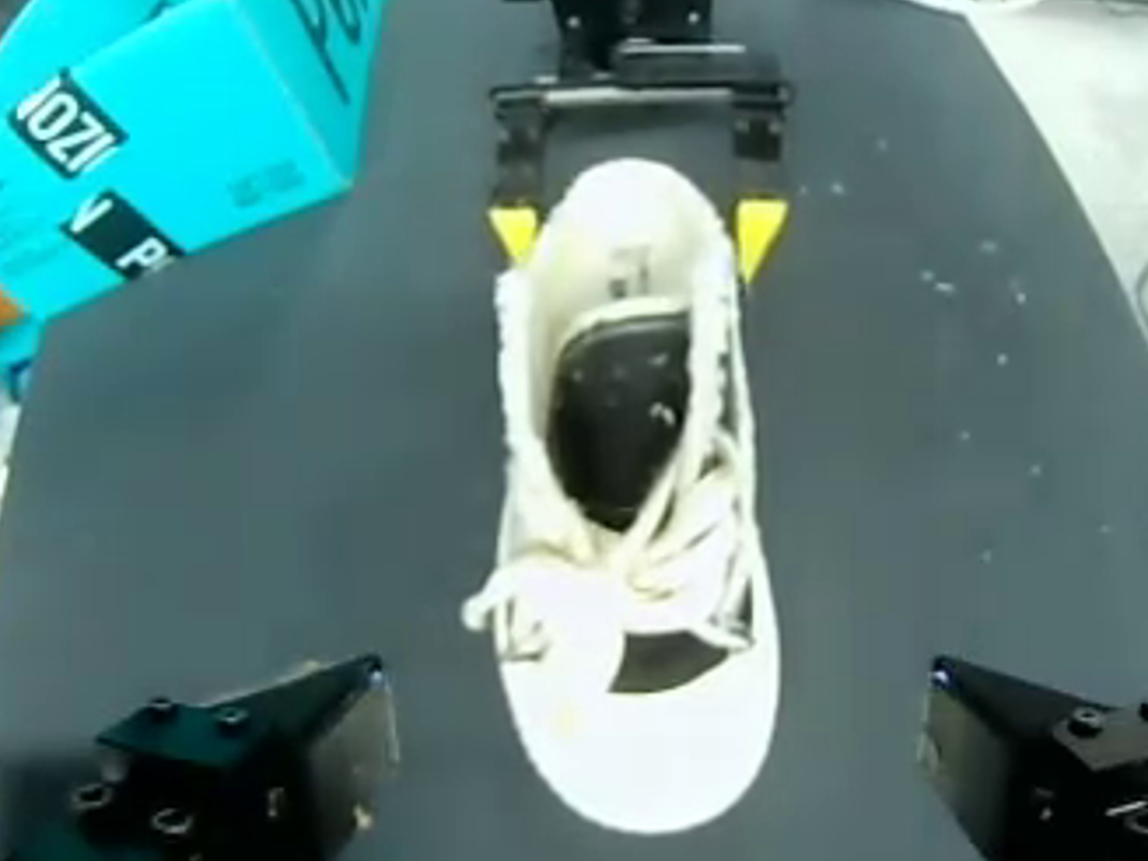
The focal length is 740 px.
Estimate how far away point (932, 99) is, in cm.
38.0
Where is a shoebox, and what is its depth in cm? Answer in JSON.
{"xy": [169, 99], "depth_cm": 29.8}
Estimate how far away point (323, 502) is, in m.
0.32
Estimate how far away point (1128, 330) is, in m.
0.30
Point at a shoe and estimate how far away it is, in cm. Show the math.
Location: (628, 596)
Edge pixels: (504, 512), (755, 484)
Span in the image = sqrt((755 - 504)**2 + (512 - 484)**2) = 253 px
Real span ~ 7.6 cm
Depth = focal length * real span / span in the image = 740 * 7.6 / 253 = 22.2 cm
